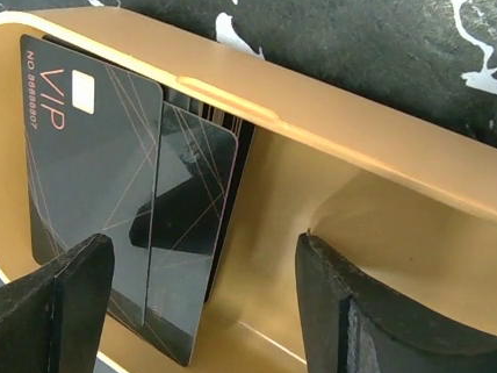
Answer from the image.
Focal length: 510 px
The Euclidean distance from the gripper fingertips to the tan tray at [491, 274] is 0.079 metres.
